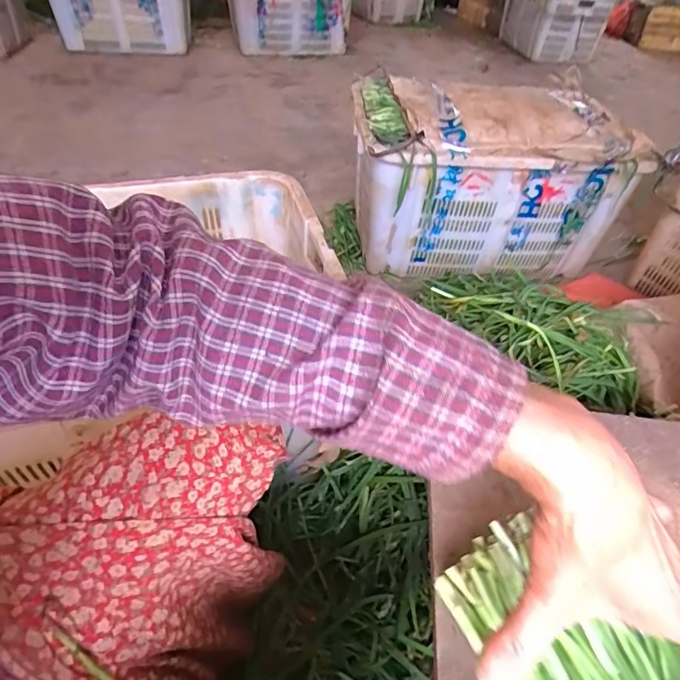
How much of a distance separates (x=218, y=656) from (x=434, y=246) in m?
0.92

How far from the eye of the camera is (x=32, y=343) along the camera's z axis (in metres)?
0.20

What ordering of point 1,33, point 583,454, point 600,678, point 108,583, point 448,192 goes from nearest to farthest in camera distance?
point 583,454
point 600,678
point 108,583
point 448,192
point 1,33

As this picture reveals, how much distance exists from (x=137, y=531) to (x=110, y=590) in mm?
48

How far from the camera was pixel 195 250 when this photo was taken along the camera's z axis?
0.703ft

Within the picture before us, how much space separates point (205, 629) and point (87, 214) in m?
0.40

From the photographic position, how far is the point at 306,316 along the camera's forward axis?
0.21 metres

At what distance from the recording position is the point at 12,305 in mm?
179

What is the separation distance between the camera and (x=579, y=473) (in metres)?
0.19

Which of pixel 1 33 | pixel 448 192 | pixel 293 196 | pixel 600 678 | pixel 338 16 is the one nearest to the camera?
pixel 600 678

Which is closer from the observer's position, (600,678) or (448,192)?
(600,678)

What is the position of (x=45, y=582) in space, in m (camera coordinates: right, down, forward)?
(-0.211, 0.173, 0.334)

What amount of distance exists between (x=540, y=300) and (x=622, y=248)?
836mm

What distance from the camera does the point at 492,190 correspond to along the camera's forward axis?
1.03 m

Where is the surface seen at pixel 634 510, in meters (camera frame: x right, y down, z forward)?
(0.122, 0.071, 0.193)

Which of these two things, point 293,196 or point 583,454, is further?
point 293,196

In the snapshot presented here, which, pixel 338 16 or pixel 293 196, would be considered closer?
pixel 293 196

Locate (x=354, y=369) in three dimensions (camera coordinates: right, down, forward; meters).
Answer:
(0.006, 0.013, 0.207)

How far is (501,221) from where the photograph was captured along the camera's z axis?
1.09 metres

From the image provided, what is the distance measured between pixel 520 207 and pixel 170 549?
101.4 centimetres

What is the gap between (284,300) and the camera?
8.47 inches

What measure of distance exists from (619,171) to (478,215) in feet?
1.02

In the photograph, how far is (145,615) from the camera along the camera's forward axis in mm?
364
